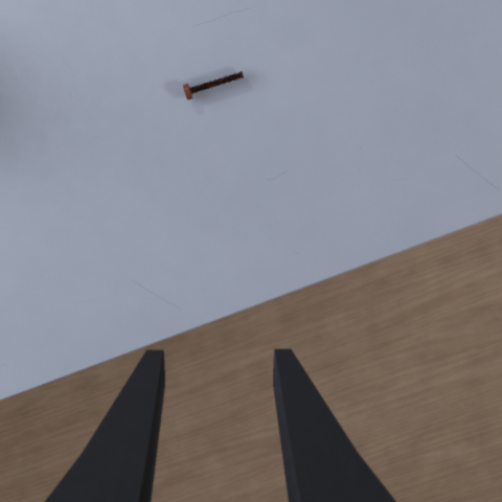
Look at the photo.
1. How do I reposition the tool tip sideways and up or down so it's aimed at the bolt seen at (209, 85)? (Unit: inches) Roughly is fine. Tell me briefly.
Go 0 in to the left and 1 in up.
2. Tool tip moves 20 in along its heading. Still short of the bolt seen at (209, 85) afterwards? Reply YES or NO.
NO
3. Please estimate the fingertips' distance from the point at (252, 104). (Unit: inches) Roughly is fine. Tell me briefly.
approx 9 in
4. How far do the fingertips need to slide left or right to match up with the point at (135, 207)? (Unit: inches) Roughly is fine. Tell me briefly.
2 in to the left.
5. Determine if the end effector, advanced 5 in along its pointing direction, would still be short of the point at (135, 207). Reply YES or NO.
YES
